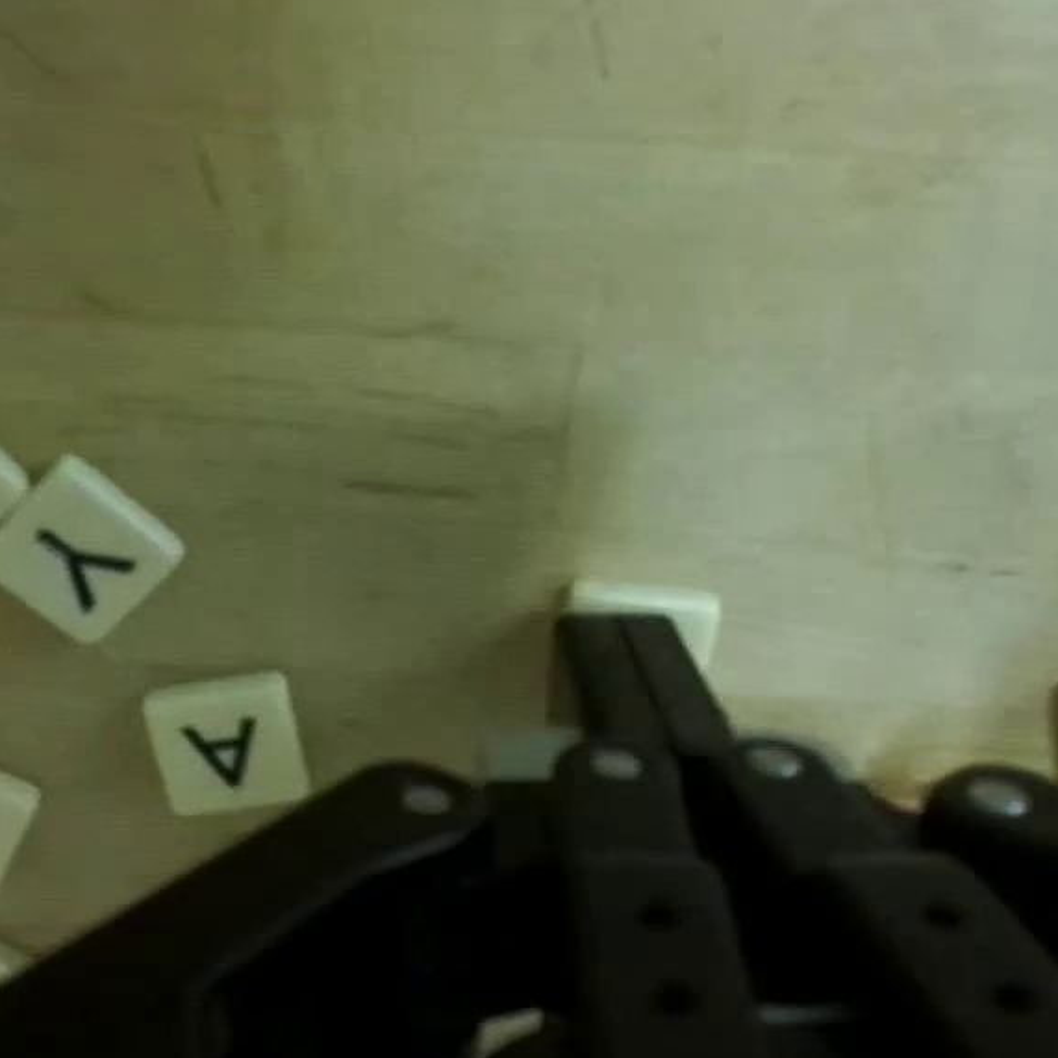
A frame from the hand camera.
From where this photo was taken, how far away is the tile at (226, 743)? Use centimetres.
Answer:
17.9 centimetres
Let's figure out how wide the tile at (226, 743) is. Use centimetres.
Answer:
2.0 centimetres
